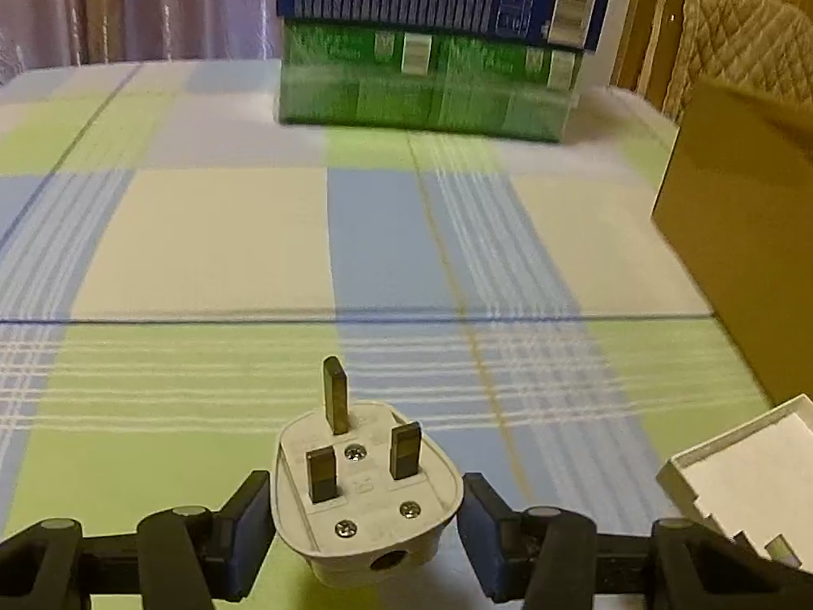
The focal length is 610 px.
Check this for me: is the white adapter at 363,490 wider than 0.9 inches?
yes
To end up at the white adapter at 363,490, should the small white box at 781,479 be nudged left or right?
left
